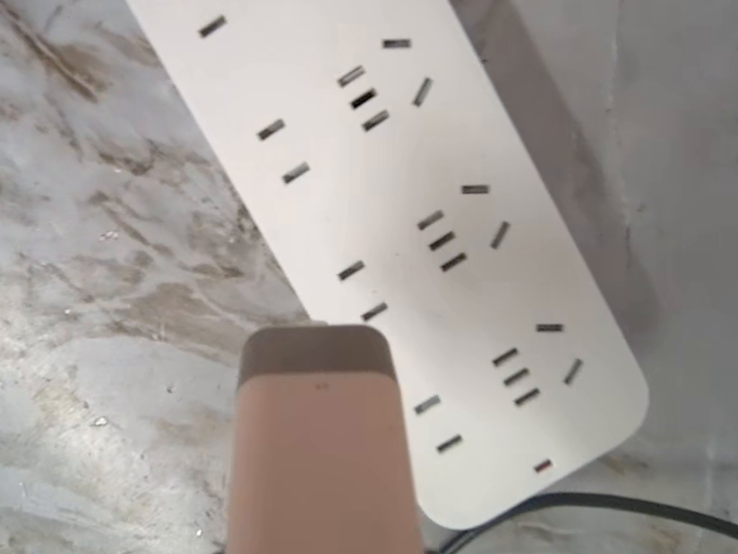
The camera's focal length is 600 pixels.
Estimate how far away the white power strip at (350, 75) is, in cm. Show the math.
True size ~ 7.3 cm
Edges: (215, 154), (456, 14)
Size in the image = sqrt((456 - 215)**2 + (154 - 14)**2) = 279 px
Depth = focal length * true size / size in the image = 600 * 7.3 / 279 = 15.7 cm
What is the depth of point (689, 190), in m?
0.190
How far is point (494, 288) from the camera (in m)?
0.167
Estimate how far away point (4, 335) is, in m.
0.199
